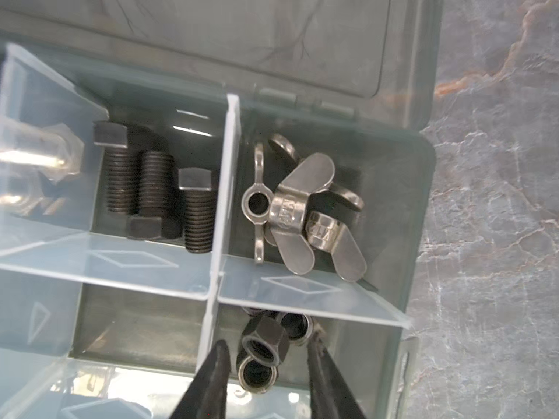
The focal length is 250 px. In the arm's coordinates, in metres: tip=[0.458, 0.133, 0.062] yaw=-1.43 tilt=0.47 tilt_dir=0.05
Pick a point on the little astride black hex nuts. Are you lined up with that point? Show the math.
Little astride black hex nuts: pixel (257, 372)
Where the gripper would land: (260, 328)
Error right in the picture ~ -0.001 m
Error up in the picture ~ -0.029 m
Picture right, in the arm's axes = (cos(yaw), sin(yaw)) = (cos(-1.43), sin(-1.43)) = (0.140, -0.990)
Picture up, in the arm's axes = (-sin(yaw), cos(yaw)) = (0.990, 0.140)
Move = error right * picture right + error up * picture up = -0.001 * (0.140, -0.990) + (-0.029) * (0.990, 0.140) = (-0.029, -0.003) m
New position = tip + move = (0.458, 0.133) + (-0.029, -0.003) = (0.429, 0.130) m
Length of the move = sqrt((-0.029)**2 + (-0.003)**2) = 0.029 m
Lined up (within 0.02 m)? 0.029 >= 0.02, so no
